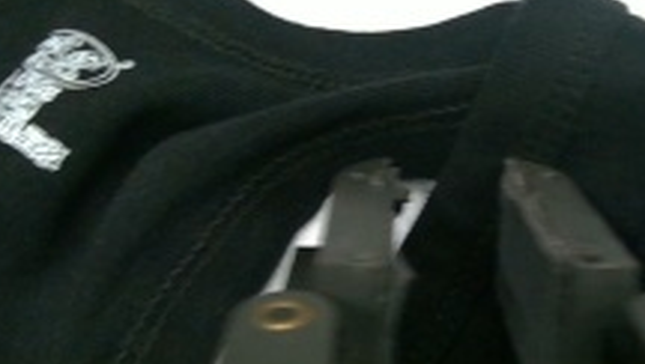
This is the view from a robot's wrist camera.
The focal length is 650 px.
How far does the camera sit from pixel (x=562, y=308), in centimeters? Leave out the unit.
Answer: 7.3
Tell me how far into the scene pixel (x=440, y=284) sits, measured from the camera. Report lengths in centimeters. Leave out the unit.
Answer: 10.6
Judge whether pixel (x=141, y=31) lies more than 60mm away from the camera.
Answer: Yes.
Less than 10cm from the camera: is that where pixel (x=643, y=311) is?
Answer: Yes.
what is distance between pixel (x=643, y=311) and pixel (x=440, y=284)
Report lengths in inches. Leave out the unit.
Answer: 1.6
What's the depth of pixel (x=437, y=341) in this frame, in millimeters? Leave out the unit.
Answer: 103
